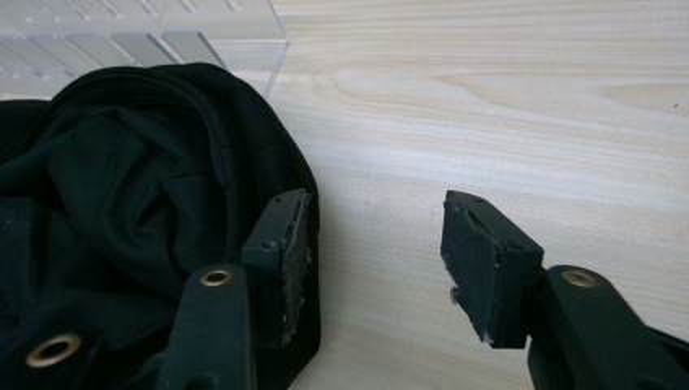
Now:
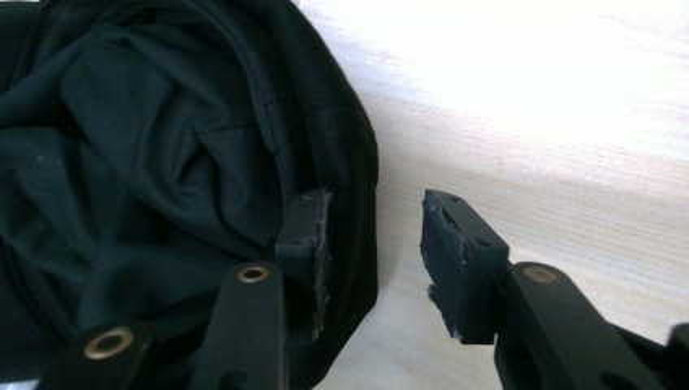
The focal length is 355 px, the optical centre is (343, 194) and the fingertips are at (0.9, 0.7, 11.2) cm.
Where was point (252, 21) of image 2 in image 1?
[219, 101]
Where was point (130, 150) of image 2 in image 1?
[98, 202]
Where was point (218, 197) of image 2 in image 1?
[172, 239]
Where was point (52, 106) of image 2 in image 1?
[38, 182]
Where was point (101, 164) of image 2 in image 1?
[68, 229]
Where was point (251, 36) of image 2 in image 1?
[215, 106]
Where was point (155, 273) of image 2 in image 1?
[96, 317]
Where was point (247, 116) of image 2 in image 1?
[206, 166]
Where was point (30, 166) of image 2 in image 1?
out of view
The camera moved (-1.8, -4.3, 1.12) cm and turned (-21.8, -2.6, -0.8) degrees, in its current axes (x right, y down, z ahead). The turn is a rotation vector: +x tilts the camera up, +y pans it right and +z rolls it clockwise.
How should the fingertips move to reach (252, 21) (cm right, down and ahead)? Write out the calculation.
Match in image 1: (219, 101)
Lens distortion: small
With the camera's turn undone = (219, 101) rotated by (21.8, 2.6, 0.8) degrees = (217, -67)
Parallax in y = -67 − 21 = -88 px
Pixels from centre = -67 − 194 = -261 px
Depth = (focal length × move down − pixels from centre × move ahead) / parallax = (355 × (-4.3) − (-261) × 1.12) / (-88) = (-1526.5 − (-292.32)) / (-88) = -1234.18 / (-88) = 14.0 cm
Right of the camera = (x − centre x) × depth / focal length = (252 − 343) × 14.0 / 355 = -3.6 cm
Down from the camera = (y − centre y) × depth / focal length = (21 − 194) × 14.0 / 355 = -6.8 cm
Offset = (right, down, depth) − fingertips = (-3.6, -6.8, 14.0) − (0.9, 0.7, 11.2) = (-4.5, -7.5, 2.8) cm
Between the fingers? no
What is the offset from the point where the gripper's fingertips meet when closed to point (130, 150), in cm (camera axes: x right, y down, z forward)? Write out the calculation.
Match in image 1: (98, 202)
Lens distortion: small
With the camera's turn undone = (98, 202) rotated by (21.8, 2.6, 0.8) degrees = (107, 60)
Parallax in y = 60 − 150 = -90 px
Pixels from centre = 60 − 194 = -134 px
Depth = (focal length × move down − pixels from centre × move ahead) / parallax = (355 × (-4.3) − (-134) × 1.12) / (-90) = (-1526.5 − (-150.08)) / (-90) = -1376.42 / (-90) = 15.3 cm
Right of the camera = (x − centre x) × depth / focal length = (130 − 343) × 15.3 / 355 = -9.2 cm
Down from the camera = (y − centre y) × depth / focal length = (150 − 194) × 15.3 / 355 = -1.9 cm
Offset = (right, down, depth) − fingertips = (-9.2, -1.9, 15.3) − (0.9, 0.7, 11.2) = (-10.1, -2.6, 4.1) cm
Between the fingers? no
